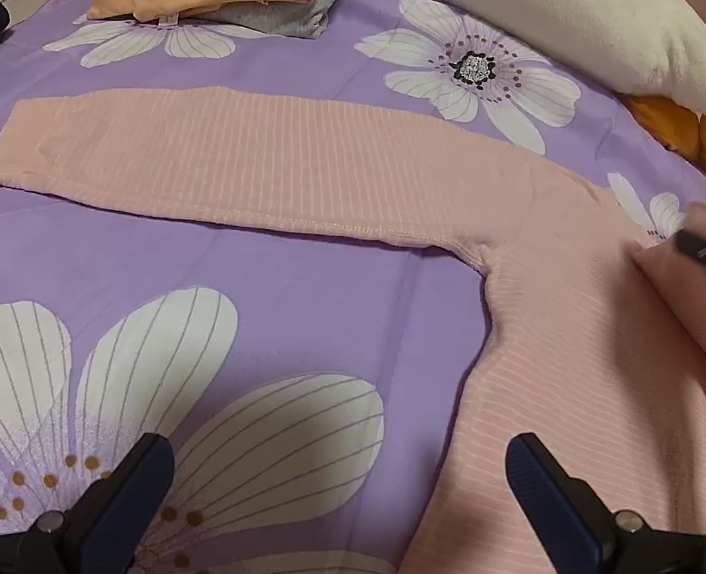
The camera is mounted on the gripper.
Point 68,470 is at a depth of 114 millimetres.
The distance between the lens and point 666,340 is 259 millimetres.
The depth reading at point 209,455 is 137 millimetres.
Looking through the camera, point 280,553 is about 123 millimetres away.
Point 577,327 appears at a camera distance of 225 millimetres.
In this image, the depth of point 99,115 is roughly 215 millimetres.
